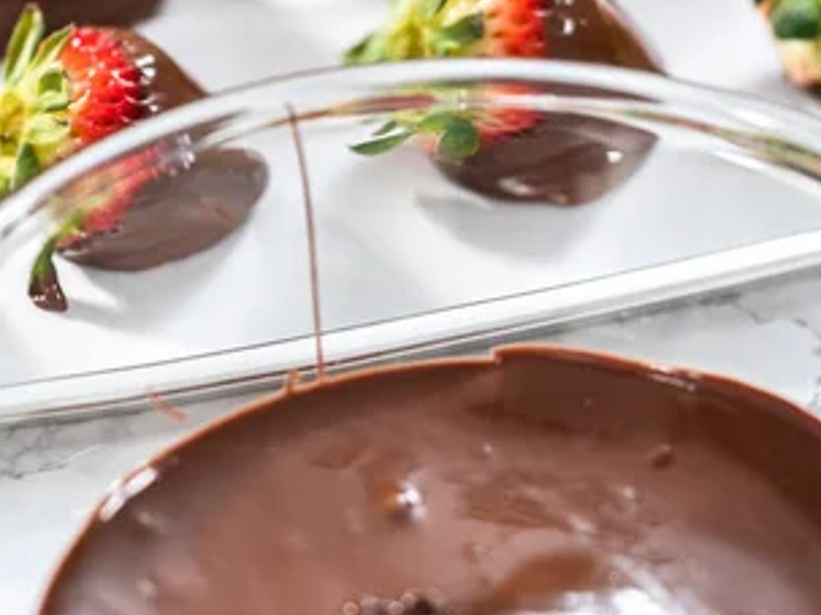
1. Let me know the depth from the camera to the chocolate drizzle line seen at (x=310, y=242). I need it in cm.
44.6
